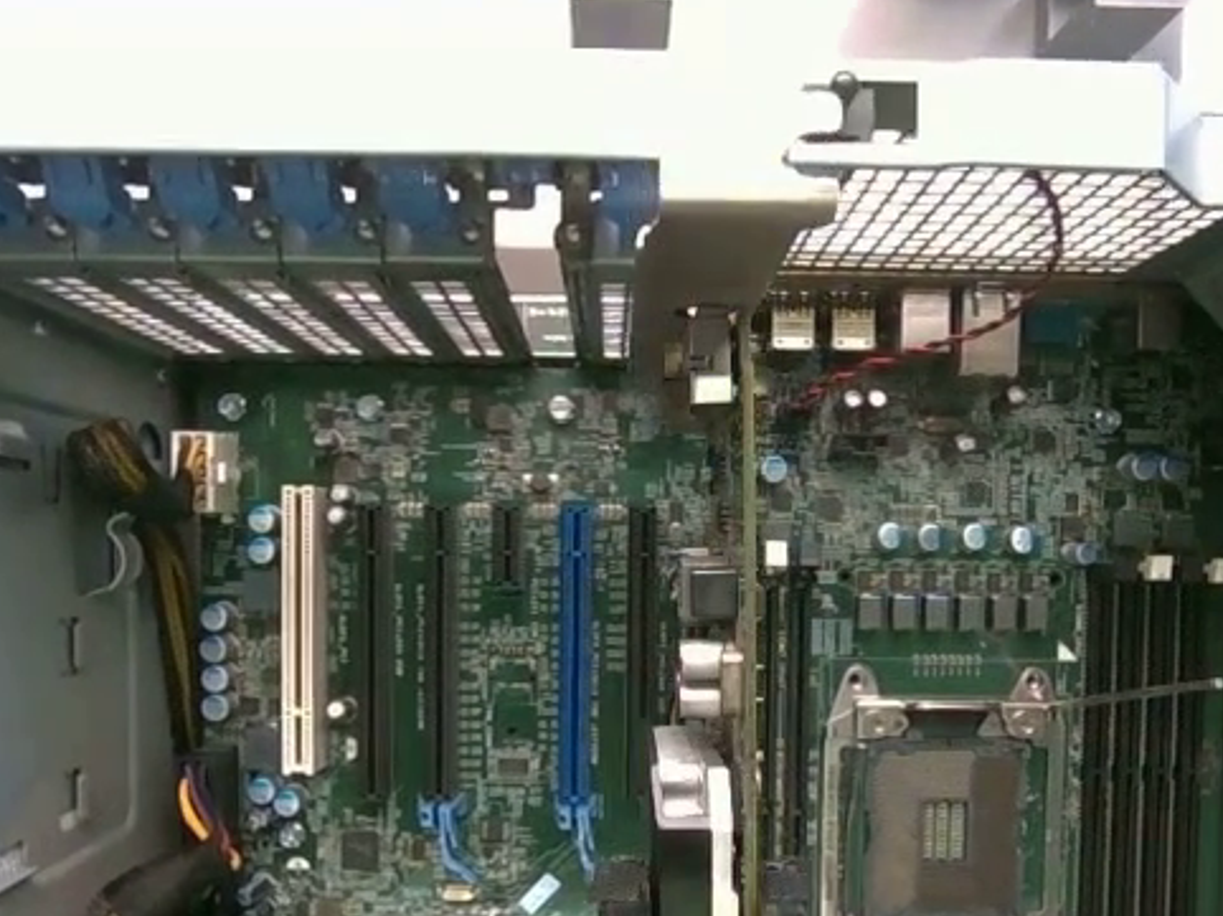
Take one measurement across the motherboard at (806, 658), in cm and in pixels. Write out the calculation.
Actual size ≈ 31.1 cm
Opposite edges: (200, 680), (1214, 644)
Size in pixels = √((1214 − 200)² + (680 − 644)²) = 1015 px
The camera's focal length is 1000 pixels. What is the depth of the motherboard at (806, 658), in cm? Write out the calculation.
Distance = focal length × actual size ÷ size in pixels = 1000 × 31.1 ÷ 1015 = 30.6 cm
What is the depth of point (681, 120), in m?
0.157
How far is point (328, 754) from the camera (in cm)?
30.3
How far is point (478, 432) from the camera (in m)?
0.304
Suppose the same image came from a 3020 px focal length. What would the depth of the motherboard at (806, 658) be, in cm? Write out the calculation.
Distance = focal length × actual size ÷ size in pixels = 3020 × 31.1 ÷ 1015 = 92.5 cm
